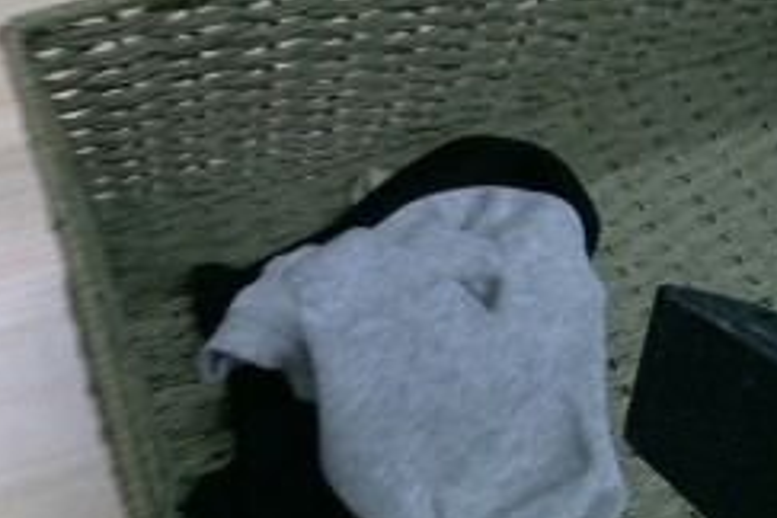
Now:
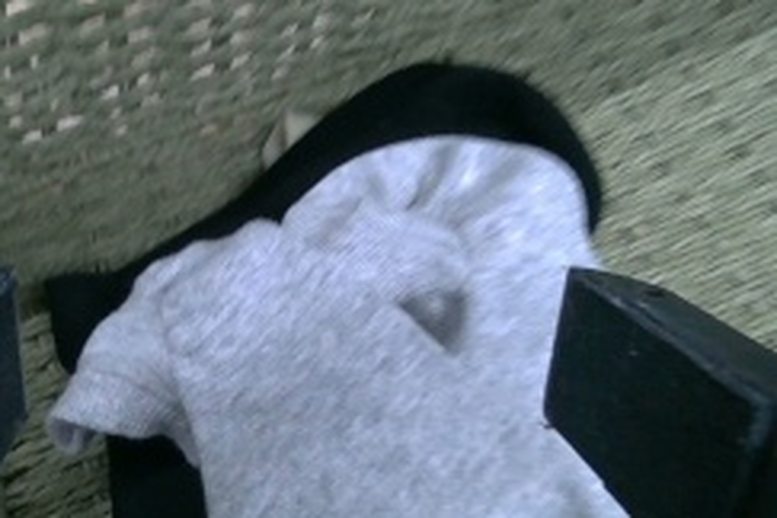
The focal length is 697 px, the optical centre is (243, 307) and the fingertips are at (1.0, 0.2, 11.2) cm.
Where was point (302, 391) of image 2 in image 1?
[387, 331]
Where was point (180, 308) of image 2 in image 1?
[304, 277]
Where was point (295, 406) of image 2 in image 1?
[383, 340]
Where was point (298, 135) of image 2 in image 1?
[378, 183]
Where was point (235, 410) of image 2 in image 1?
[341, 341]
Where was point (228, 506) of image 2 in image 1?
[335, 402]
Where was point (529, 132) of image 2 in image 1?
[547, 185]
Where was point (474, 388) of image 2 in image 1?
[505, 333]
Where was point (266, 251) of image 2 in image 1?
[363, 245]
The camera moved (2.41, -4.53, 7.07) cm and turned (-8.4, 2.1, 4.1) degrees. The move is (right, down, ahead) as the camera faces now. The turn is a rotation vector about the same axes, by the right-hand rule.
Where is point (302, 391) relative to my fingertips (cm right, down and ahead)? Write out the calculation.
In image 1: (387, 331)
Lens distortion: small
With the camera's turn undone = (387, 331) rotated by (8.4, -2.1, -4.1) degrees = (359, 219)
Disparity in y = 219 − 391 = -172 px
Pixels from centre = 219 − 307 = -88 px
Depth = (focal length × move down − pixels from centre × move ahead) ÷ disparity = (697 × (-4.53) − (-88) × 7.07) ÷ (-172) = (-3157.41 − (-622.16)) ÷ (-172) = -2535.25 ÷ (-172) = 14.7 cm
Right of the camera = (x − centre x) × depth ÷ focal length = (302 − 243) × 14.7 ÷ 697 = 1.2 cm
Down from the camera = (y − centre y) × depth ÷ focal length = (391 − 307) × 14.7 ÷ 697 = 1.8 cm
Offset = (right, down, depth) − fingertips = (1.2, 1.8, 14.7) − (1.0, 0.2, 11.2) = (0.2, 1.6, 3.5) cm
Between the fingers? no
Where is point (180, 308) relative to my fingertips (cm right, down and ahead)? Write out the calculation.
In image 1: (304, 277)
Lens distortion: small
With the camera's turn undone = (304, 277) rotated by (8.4, -2.1, -4.1) degrees = (273, 170)
Disparity in y = 170 − 308 = -138 px
Pixels from centre = 170 − 307 = -137 px
Depth = (focal length × move down − pixels from centre × move ahead) ÷ disparity = (697 × (-4.53) − (-137) × 7.07) ÷ (-138) = (-3157.41 − (-968.59)) ÷ (-138) = -2188.82 ÷ (-138) = 15.9 cm
Right of the camera = (x − centre x) × depth ÷ focal length = (180 − 243) × 15.9 ÷ 697 = -1.4 cm
Down from the camera = (y − centre y) × depth ÷ focal length = (308 − 307) × 15.9 ÷ 697 = 0.0 cm
Offset = (right, down, depth) − fingertips = (-1.4, 0.0, 15.9) − (1.0, 0.2, 11.2) = (-2.4, -0.2, 4.7) cm
Between the fingers? no
